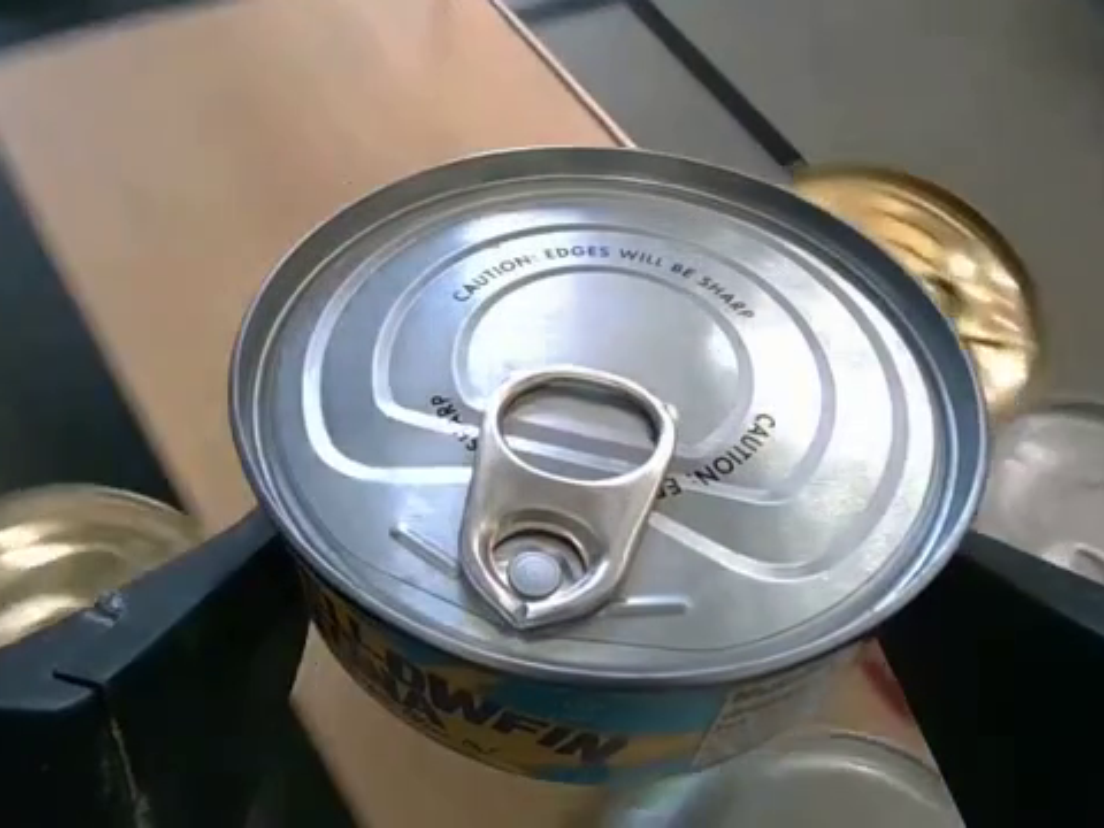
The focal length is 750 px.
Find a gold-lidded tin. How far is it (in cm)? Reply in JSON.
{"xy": [939, 254], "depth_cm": 21.5}
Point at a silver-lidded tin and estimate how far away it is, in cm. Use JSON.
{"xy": [610, 472], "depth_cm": 8.1}
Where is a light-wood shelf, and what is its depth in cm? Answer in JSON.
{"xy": [238, 219], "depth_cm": 25.8}
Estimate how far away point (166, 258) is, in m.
0.25
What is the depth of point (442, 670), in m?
0.07
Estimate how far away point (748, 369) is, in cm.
9.0
